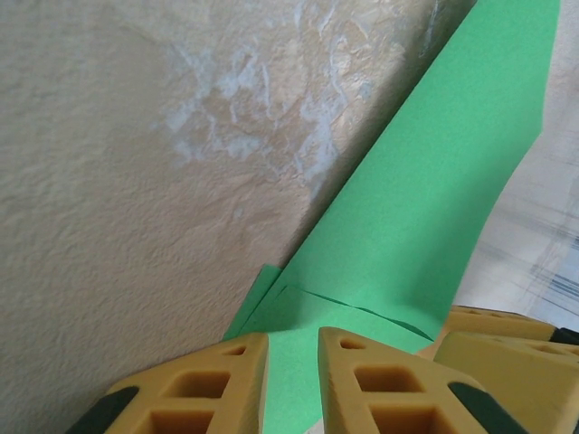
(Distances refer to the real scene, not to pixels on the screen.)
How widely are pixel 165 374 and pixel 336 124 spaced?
6.3cm

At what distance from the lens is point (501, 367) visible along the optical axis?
108 millimetres

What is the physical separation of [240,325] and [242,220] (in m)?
0.03

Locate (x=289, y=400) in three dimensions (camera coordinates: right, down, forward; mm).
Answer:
(1, 62, 118)

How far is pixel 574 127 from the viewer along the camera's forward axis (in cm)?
22.3

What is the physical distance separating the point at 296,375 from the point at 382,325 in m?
0.04

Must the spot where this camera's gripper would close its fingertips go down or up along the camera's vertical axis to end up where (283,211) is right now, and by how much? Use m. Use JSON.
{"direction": "up", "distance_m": 0.035}

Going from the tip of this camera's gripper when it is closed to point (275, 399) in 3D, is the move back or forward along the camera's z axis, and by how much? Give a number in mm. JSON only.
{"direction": "forward", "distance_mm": 19}

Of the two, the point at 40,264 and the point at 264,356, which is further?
the point at 264,356

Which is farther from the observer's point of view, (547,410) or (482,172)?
(482,172)

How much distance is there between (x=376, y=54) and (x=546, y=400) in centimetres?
10.4

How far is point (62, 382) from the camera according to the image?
0.06 m

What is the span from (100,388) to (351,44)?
83 mm

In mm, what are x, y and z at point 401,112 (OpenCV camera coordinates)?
(30, -27, 91)

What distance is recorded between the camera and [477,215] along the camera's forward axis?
0.547 ft

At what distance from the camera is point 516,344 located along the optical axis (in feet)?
0.38

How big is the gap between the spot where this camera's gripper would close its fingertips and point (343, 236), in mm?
32

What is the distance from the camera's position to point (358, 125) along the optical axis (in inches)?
3.29

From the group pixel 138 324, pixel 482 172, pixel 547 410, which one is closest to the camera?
pixel 138 324

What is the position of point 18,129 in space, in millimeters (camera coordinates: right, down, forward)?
(-33, -10, 42)

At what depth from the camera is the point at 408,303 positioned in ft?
0.48

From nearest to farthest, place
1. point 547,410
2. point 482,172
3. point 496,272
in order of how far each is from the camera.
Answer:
point 547,410 → point 482,172 → point 496,272

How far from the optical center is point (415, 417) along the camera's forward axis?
2.34 inches

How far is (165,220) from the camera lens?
0.198 feet

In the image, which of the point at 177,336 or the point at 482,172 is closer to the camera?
the point at 177,336

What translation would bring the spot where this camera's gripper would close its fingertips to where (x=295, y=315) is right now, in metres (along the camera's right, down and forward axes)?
(0.002, -0.007, 0.003)
